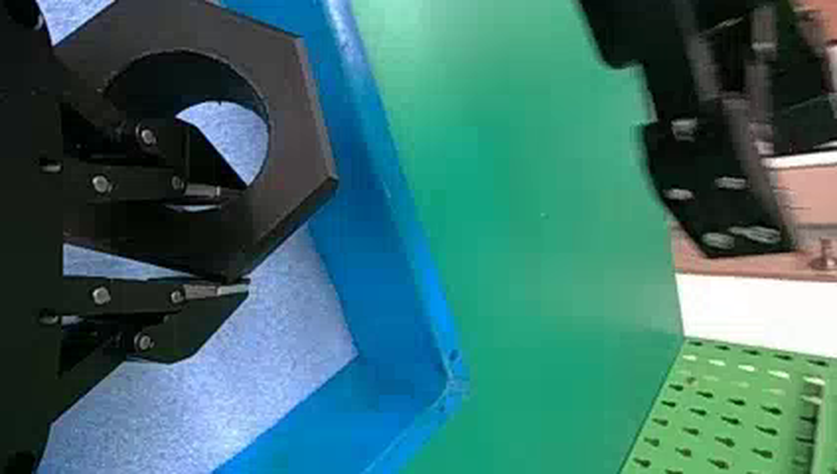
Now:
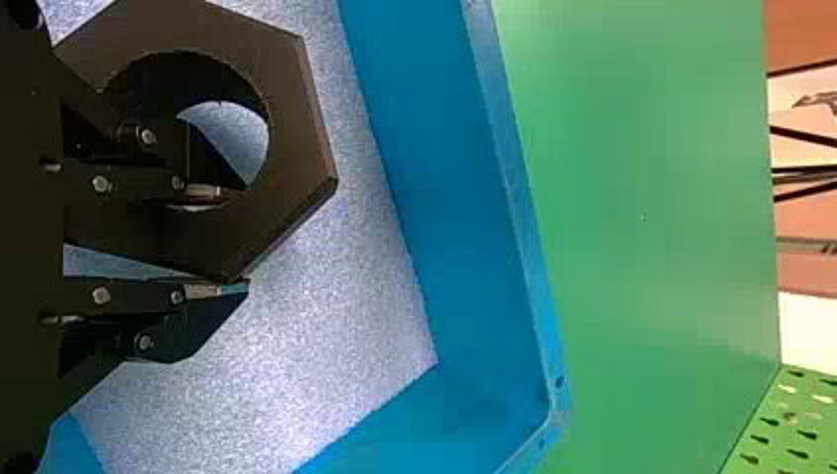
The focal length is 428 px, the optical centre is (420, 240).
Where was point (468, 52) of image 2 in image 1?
[347, 84]
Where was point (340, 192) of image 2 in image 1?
hidden
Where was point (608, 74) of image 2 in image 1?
[501, 90]
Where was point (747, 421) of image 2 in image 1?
[658, 390]
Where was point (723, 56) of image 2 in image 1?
[606, 70]
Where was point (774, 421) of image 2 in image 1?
[679, 386]
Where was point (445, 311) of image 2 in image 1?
[357, 305]
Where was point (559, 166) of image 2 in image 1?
[462, 173]
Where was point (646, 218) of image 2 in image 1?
[547, 214]
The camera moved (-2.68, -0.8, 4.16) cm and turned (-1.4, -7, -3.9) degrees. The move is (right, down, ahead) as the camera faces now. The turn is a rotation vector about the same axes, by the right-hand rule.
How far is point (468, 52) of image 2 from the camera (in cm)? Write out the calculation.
Same point in image 1: (347, 84)
Lens distortion: small
Corrected for the turn = (347, 84) rotated by (1.4, 7, 3.9) degrees = (411, 71)
Disparity in x = 411 - 468 = -57 px
Pixels from centre = 411 - 420 = -9 px
Depth = (focal length * move right - pixels from centre * move ahead) / disparity = (428 * (-2.68) - (-9) * 4.16) / (-57) = (-1147.04 - (-37.44)) / (-57) = -1109.6 / (-57) = 19.5 cm
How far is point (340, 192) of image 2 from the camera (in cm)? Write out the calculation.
Same point in image 1: hidden, so can't triangulate
Estimated depth ~ 25.5 cm
